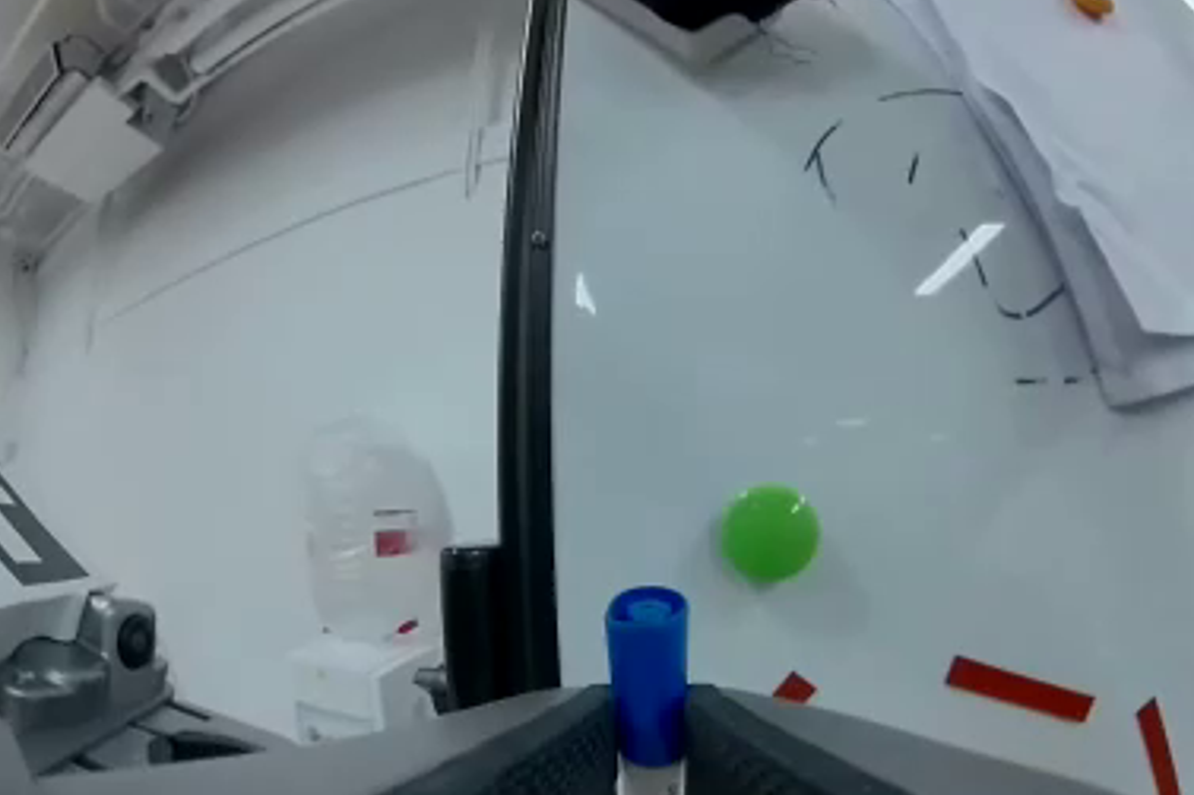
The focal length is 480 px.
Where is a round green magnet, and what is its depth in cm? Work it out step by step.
Pixel: (774, 533)
Opposite edges: (720, 535), (818, 535)
Span in pixels = 818 − 720 = 98 px
Actual span ≈ 3.0 cm
Distance = focal length × actual span ÷ span in pixels = 480 × 3.0 ÷ 98 = 14.7 cm
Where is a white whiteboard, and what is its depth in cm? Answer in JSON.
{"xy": [964, 435], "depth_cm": 14.2}
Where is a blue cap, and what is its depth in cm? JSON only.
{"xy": [647, 676], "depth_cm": 9.9}
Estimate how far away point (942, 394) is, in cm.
14.5
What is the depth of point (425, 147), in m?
1.315
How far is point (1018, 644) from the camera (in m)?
0.132
